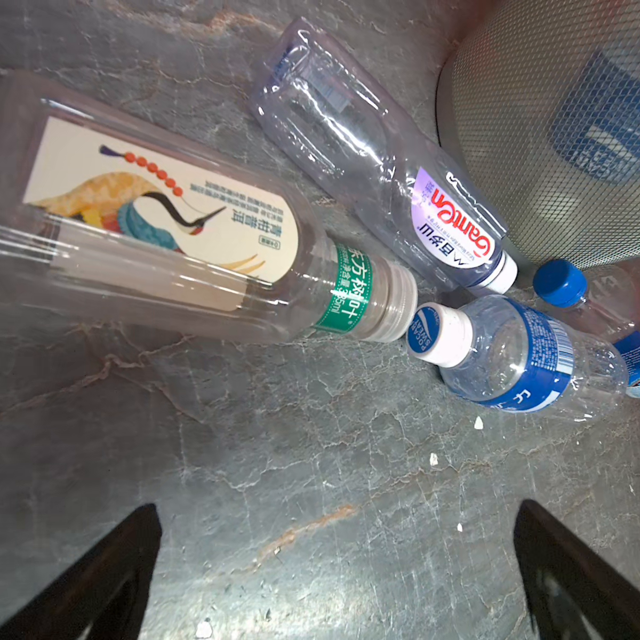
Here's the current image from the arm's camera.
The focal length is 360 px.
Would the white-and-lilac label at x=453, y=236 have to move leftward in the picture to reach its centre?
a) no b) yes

b) yes

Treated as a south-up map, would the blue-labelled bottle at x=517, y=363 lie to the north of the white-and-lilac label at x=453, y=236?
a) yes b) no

a) yes

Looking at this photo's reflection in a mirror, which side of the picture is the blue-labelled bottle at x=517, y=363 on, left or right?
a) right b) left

b) left

